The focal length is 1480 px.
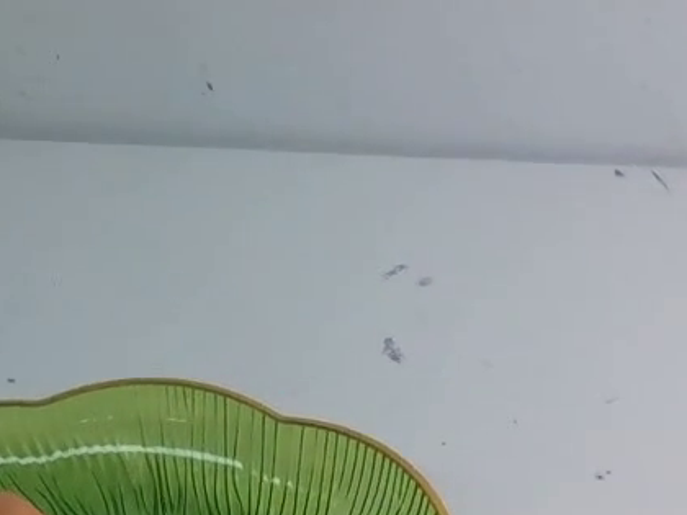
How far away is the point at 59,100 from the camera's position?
83.1 cm

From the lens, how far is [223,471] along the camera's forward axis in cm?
53.2

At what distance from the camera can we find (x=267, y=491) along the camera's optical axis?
1.725 feet

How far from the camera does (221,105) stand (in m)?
0.82

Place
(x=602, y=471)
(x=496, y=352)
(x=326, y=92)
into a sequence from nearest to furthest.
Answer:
(x=602, y=471)
(x=496, y=352)
(x=326, y=92)

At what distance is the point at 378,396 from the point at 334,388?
0.062 feet

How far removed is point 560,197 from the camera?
0.78 m

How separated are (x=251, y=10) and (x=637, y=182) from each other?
216mm

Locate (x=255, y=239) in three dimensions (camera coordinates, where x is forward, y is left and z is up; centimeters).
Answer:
(73.7, 4.3, 0.9)

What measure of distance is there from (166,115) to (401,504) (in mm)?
384

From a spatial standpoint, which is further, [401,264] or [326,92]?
[326,92]

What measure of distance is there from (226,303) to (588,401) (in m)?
0.17

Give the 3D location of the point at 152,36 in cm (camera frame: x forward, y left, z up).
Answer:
(80.1, 10.3, 12.0)

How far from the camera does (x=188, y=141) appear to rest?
2.737 ft

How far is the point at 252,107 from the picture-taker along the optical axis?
0.82 meters

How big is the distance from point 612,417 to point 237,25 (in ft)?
1.01

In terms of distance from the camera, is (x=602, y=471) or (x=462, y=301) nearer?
(x=602, y=471)

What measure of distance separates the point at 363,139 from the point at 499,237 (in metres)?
0.12

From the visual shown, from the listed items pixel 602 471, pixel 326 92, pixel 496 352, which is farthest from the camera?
pixel 326 92

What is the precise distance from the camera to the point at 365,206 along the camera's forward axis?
0.77 m

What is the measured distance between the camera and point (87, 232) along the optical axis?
0.74 meters

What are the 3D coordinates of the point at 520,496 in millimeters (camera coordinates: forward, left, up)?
(564, -65, -89)

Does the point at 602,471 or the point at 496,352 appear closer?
the point at 602,471
